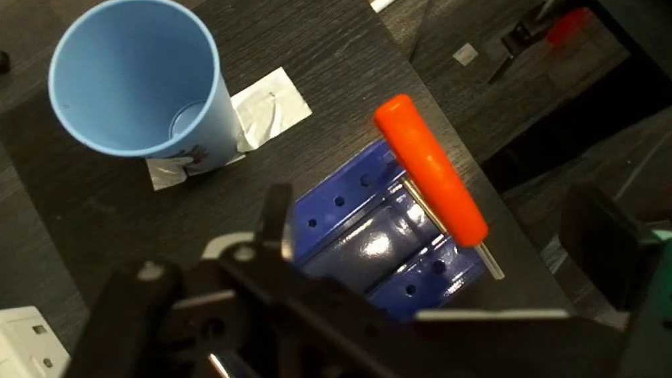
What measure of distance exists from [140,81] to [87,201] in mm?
122

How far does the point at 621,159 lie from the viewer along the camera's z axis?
1.214 meters

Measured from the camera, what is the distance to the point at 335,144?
383 mm

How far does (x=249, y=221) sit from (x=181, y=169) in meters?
0.068

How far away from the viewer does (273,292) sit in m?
0.092

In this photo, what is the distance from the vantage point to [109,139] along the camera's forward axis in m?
0.283

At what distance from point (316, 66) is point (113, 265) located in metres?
0.220

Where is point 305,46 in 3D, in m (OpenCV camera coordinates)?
(-0.025, -0.118, 0.404)

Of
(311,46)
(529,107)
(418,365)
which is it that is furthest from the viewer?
(529,107)

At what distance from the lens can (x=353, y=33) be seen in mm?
404

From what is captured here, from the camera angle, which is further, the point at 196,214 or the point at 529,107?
the point at 529,107

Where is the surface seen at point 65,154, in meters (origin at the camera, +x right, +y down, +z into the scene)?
(-0.216, -0.028, 0.396)

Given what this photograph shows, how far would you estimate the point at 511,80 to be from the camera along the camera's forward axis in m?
1.324

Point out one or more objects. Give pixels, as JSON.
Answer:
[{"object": "blue holder", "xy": [360, 245]}]

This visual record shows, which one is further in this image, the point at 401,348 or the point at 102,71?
the point at 102,71

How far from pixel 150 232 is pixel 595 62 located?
1328mm

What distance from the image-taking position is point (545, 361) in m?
0.080

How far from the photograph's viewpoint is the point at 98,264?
0.373 metres
